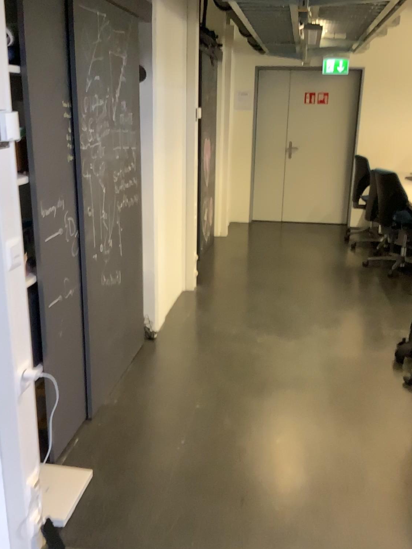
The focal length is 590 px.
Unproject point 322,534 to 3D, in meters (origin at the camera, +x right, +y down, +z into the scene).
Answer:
(0.44, 0.98, 2.21)

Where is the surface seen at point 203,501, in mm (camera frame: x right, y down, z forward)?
(-11, 919, 2382)

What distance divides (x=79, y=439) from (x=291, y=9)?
256 centimetres

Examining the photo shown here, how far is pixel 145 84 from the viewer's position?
142 inches

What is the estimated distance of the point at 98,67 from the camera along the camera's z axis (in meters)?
2.82

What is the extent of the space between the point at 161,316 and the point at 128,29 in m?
1.97

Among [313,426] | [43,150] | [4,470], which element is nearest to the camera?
[4,470]

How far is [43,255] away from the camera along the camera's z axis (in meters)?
2.37

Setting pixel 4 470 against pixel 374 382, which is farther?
pixel 374 382

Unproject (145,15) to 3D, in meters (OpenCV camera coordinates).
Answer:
(-0.35, -1.51, 3.46)

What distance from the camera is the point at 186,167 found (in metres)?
4.97

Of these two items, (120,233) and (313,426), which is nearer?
(313,426)

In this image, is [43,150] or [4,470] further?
[43,150]

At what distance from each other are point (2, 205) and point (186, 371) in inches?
80.4

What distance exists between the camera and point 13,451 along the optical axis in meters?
1.92

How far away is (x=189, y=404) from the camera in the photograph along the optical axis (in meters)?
3.15

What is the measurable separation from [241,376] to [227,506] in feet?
3.89

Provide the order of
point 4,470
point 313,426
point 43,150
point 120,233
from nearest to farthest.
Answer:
point 4,470
point 43,150
point 313,426
point 120,233

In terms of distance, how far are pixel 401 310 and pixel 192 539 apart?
10.2ft

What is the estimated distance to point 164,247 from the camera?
433 cm

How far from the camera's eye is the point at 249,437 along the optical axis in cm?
285

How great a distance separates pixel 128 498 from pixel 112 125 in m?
1.82

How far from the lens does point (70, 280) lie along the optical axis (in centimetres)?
265
